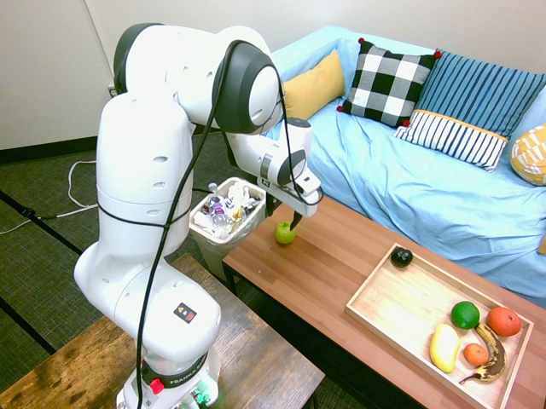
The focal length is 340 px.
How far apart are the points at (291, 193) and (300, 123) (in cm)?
21.0
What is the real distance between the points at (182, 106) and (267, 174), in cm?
41.0
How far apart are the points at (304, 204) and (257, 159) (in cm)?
21.3
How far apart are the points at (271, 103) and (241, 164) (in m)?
0.438
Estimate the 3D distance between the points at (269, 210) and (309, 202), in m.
0.197
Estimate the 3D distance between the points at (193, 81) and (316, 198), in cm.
59.3
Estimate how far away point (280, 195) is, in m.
0.982
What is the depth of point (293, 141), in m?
0.796
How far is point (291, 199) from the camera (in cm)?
95.8
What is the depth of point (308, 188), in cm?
88.9
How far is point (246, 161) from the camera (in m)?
0.802
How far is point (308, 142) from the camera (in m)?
0.834
